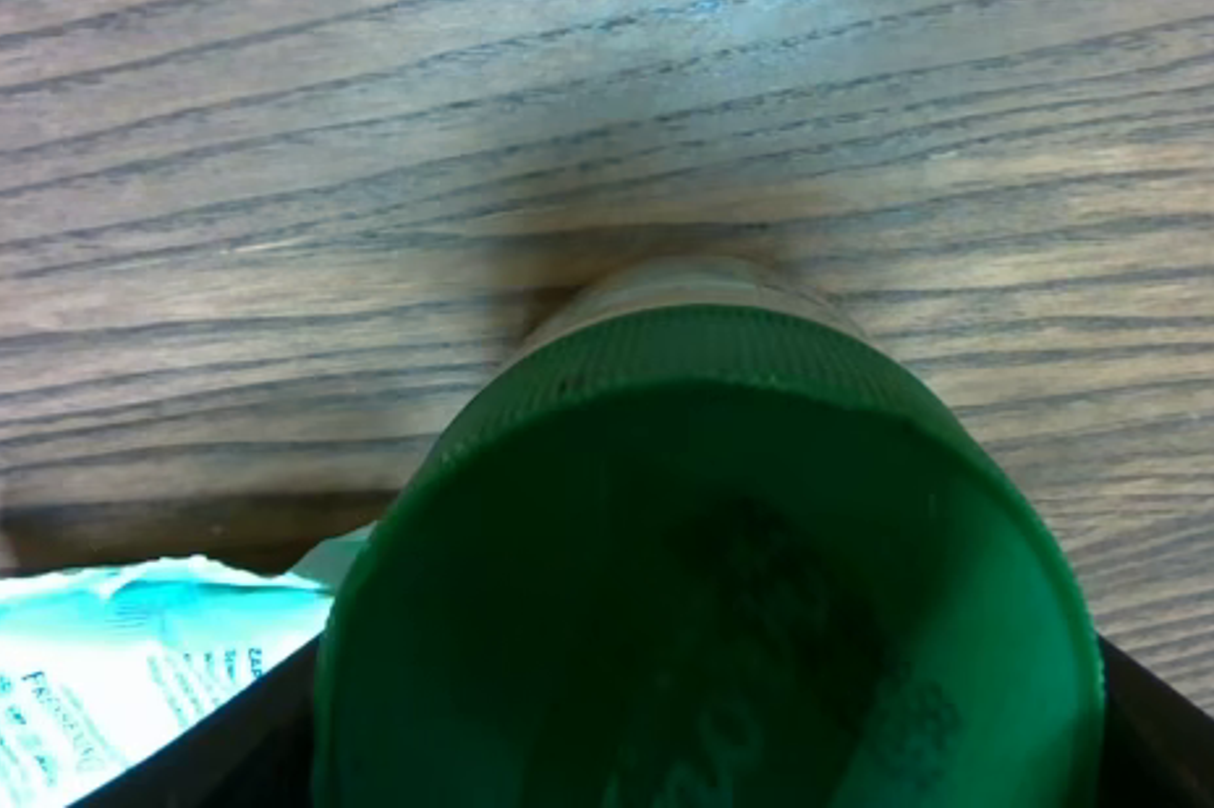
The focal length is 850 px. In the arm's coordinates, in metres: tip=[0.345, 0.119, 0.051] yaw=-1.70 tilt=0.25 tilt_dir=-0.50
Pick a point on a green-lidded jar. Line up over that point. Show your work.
Green-lidded jar: pixel (712, 597)
Going straight down, the gripper lands at: (696, 468)
Error right in the image ≈ -0.004 m
Error up in the image ≈ 0.021 m (measured in the arm's xy plane; from this camera angle, the point appears below the landing spot)
Image right, in the arm's axes = (cos(yaw), sin(yaw)) = (cos(-1.70), sin(-1.70)) = (-0.129, -0.992)
Image up, in the arm's axes = (-sin(yaw), cos(yaw)) = (0.992, -0.129)
Move = error right × image right + error up × image up = -0.004 × (-0.129, -0.992) + 0.021 × (0.992, -0.129) = (0.021, 0.001) m
Target = tip + move = (0.345, 0.119) + (0.021, 0.001) = (0.366, 0.120) m
Length of the move = √(0.021² + 0.001²) = 0.021 m
Lined up already (within 0.02 m)? 0.021 ≥ 0.02, so no
